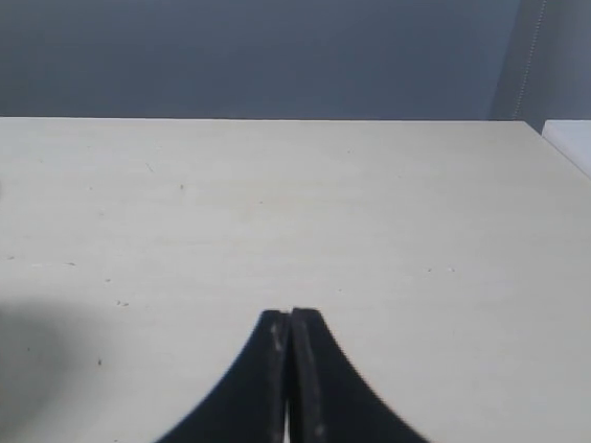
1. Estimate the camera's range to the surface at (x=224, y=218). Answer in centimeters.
47.8
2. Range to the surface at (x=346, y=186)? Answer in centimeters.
53.5
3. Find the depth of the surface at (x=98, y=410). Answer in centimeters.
30.8
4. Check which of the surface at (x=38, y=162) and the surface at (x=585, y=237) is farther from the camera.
surface at (x=38, y=162)
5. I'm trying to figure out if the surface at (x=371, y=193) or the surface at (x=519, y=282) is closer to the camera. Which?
surface at (x=519, y=282)
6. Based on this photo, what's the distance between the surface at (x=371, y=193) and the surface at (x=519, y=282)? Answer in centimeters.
16.7
